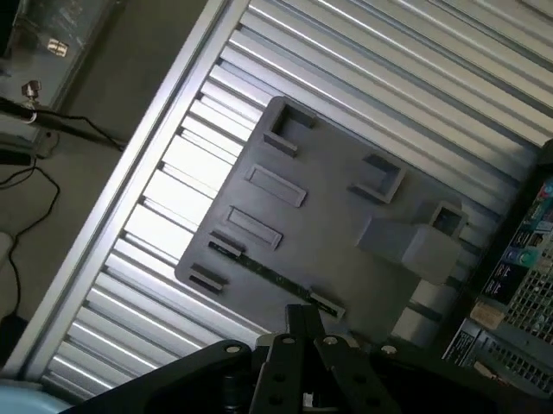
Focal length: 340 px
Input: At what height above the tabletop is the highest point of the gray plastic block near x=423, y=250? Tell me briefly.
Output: It reaches 0.146 meters.
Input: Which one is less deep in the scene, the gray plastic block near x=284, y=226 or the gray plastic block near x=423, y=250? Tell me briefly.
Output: Pretty sure it's the gray plastic block near x=423, y=250.
